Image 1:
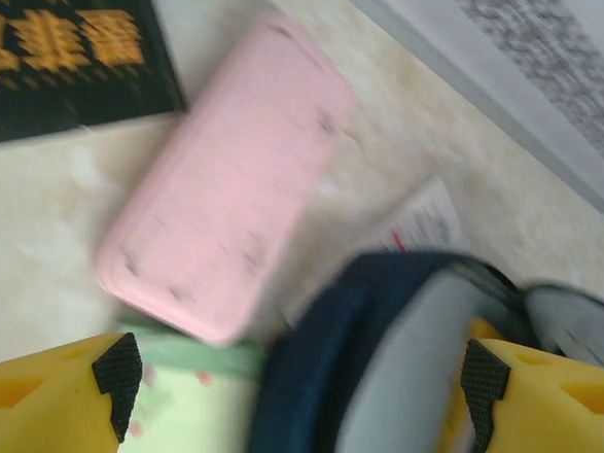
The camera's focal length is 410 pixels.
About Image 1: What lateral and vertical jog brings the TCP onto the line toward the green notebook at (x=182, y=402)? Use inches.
2.7 inches left and 5.0 inches down, then it's aligned.
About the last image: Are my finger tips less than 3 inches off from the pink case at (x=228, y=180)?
no
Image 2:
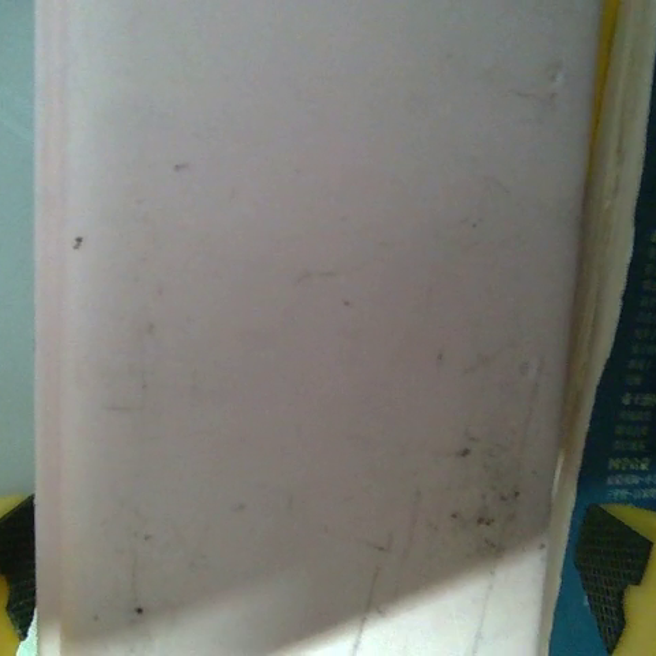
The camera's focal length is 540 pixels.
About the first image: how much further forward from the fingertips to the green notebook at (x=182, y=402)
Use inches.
3.4 inches from the fingertips.
